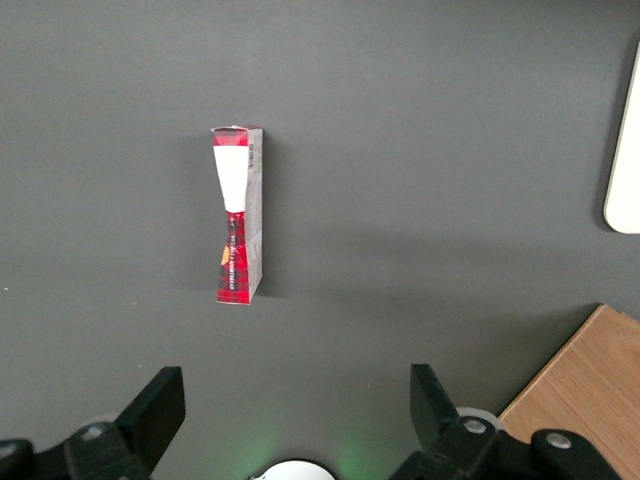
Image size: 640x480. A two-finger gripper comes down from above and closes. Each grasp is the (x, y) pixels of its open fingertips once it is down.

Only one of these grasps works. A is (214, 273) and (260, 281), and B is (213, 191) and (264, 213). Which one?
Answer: B

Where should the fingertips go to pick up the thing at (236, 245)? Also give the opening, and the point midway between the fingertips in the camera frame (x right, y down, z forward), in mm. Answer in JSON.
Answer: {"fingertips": [[217, 213], [264, 219]], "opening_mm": 58, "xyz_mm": [-100, -35, 474]}

